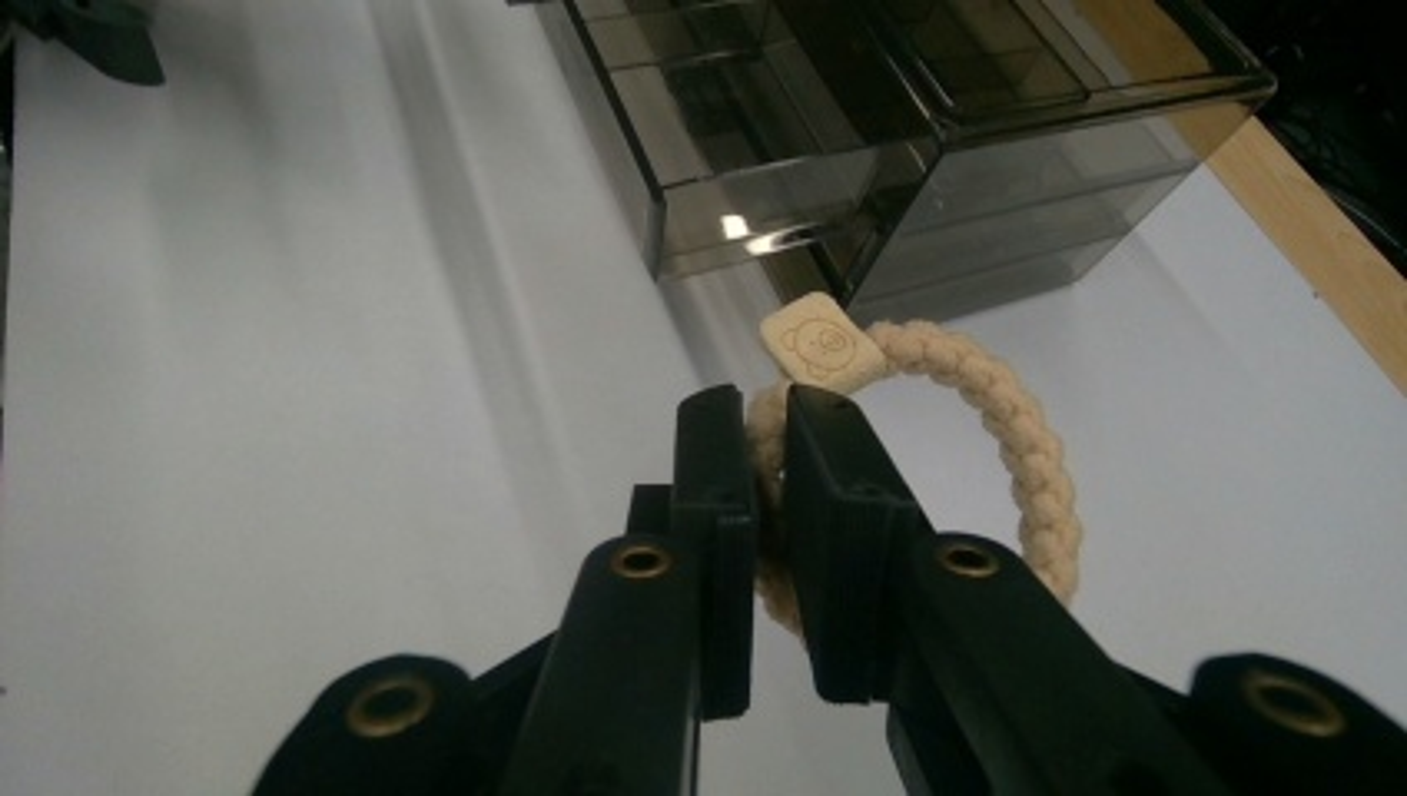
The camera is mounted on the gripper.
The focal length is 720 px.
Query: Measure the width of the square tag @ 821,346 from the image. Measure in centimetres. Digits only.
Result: 1.4
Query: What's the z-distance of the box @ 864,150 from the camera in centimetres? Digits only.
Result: 18.2
